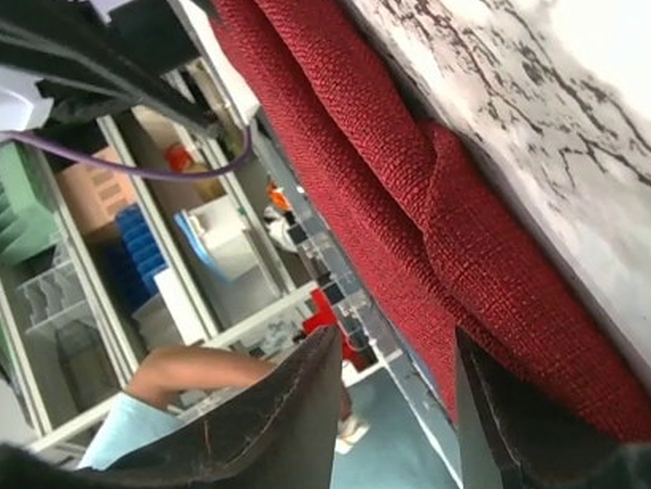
Laterally, the cloth at (443, 257) lies away from the gripper tips by 1 cm right.
